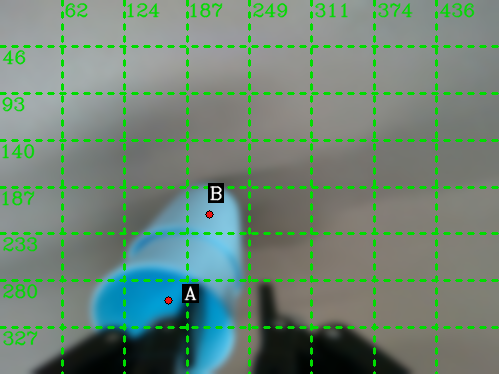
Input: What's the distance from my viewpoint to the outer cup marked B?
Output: approximately 19.9 centimetres
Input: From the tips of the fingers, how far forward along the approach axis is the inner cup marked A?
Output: approximately 2.8 centimetres
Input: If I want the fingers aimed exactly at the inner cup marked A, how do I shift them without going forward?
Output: left: 4.3 centimetres, down: 1.6 centimetres
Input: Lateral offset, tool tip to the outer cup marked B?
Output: left: 1.7 centimetres
